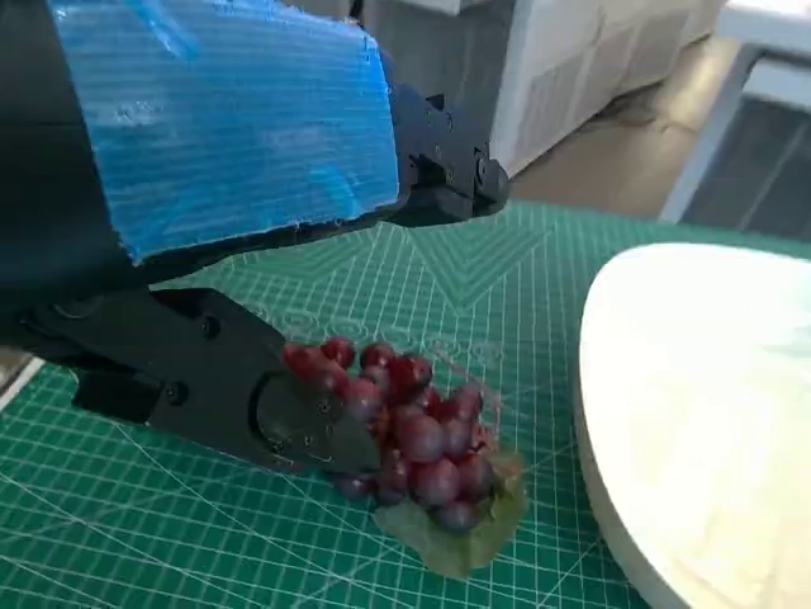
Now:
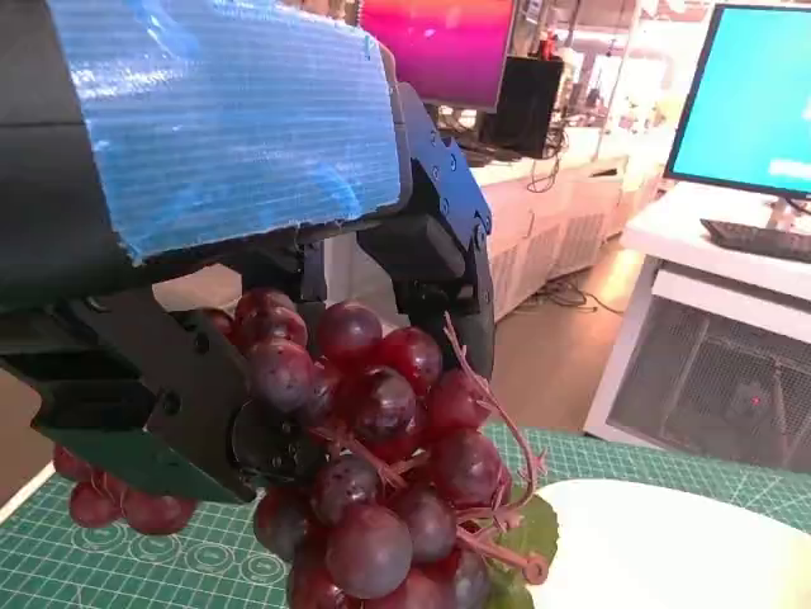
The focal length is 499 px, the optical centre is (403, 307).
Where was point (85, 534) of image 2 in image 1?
hidden
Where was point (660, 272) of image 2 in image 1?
[756, 67]
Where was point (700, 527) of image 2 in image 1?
[788, 298]
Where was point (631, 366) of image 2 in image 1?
[703, 184]
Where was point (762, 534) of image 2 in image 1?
out of view
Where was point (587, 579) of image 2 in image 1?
[660, 347]
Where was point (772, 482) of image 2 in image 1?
out of view
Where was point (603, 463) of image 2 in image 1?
hidden
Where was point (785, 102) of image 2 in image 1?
out of view
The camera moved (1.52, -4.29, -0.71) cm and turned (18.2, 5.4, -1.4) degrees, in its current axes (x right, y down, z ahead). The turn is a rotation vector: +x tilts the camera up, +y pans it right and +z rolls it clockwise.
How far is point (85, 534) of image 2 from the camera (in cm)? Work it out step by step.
Match in image 1: hidden, so can't triangulate
Depth by eye ≈ 29.2 cm
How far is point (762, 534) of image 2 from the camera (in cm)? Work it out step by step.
Match in image 1: out of view, so can't triangulate
Depth by eye ≈ 30.2 cm
